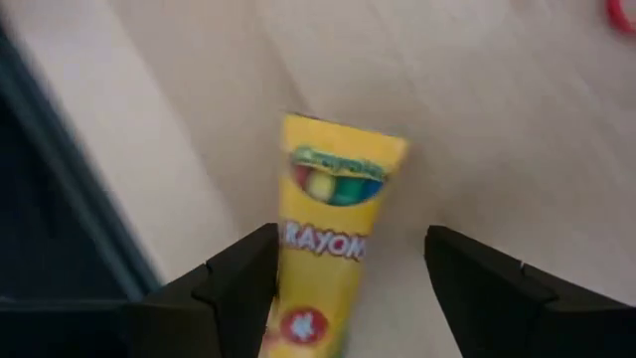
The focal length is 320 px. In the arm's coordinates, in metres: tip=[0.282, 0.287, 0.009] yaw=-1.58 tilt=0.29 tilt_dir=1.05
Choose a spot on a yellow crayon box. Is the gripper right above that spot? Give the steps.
Yellow crayon box: pixel (333, 234)
Where the gripper would land: (350, 234)
Offset right in the picture ≈ -0.002 m
Offset up in the picture ≈ 0.006 m
Picture right, in the arm's axes = (cos(yaw), sin(yaw)) = (cos(-1.58), sin(-1.58)) = (-0.009, -1.000)
Picture up, in the arm's axes = (-sin(yaw), cos(yaw)) = (1.000, -0.009)
Move = offset right × picture right + offset up × picture up = -0.002 × (-0.009, -1.000) + 0.006 × (1.000, -0.009) = (0.006, 0.002) m
Target = tip + move = (0.282, 0.287) + (0.006, 0.002) = (0.288, 0.289) m
Length of the move = √(0.006² + 0.002²) = 0.006 m
Lined up (within 0.02 m)? 0.006 < 0.02, so yes
